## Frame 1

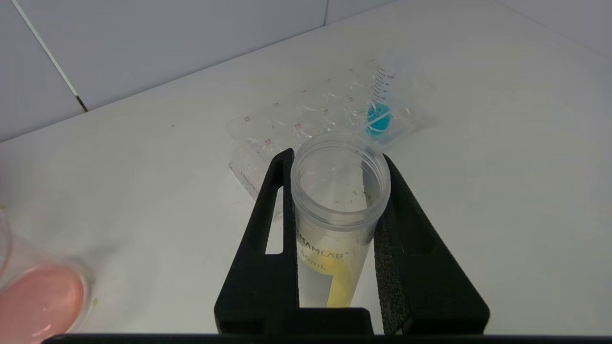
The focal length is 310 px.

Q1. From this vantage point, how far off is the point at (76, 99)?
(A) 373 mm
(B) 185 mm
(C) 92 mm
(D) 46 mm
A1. A

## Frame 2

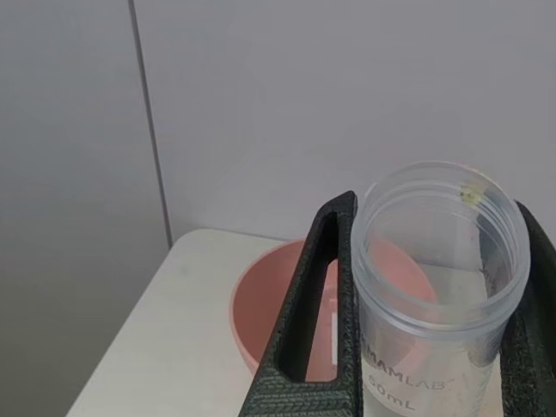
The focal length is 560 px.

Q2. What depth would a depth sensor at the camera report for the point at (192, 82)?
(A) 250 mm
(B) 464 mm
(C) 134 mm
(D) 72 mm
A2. B

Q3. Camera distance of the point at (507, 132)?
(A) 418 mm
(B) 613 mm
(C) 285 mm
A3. A

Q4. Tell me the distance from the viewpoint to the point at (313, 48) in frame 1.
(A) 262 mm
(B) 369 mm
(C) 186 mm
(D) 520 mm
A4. D

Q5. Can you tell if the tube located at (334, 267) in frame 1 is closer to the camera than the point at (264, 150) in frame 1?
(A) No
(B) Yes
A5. B

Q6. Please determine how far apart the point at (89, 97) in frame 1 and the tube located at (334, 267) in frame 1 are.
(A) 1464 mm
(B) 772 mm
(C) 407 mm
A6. C

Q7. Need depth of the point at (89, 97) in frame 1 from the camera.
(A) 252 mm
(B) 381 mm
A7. B

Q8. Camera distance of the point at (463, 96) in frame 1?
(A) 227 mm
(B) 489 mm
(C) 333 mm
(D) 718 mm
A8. B

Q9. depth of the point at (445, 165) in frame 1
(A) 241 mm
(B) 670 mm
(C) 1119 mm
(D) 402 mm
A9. D

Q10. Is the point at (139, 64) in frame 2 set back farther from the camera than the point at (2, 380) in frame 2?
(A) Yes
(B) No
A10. B

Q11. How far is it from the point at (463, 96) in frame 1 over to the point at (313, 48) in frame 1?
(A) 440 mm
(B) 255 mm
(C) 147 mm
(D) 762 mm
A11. B

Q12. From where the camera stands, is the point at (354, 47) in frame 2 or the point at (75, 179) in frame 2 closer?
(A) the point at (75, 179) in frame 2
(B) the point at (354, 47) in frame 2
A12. B

